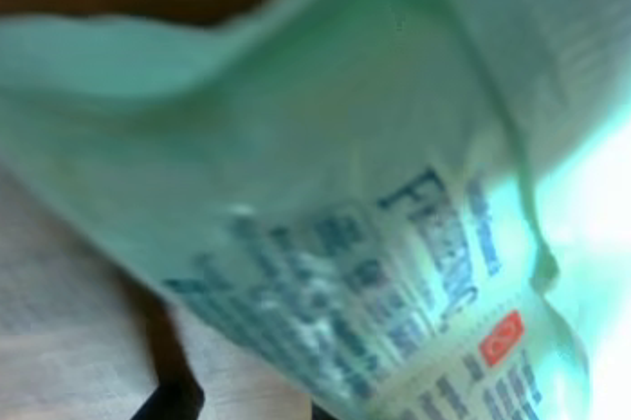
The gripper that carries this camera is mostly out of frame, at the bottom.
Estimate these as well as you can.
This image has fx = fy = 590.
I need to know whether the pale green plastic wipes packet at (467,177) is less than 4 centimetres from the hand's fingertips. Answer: nope
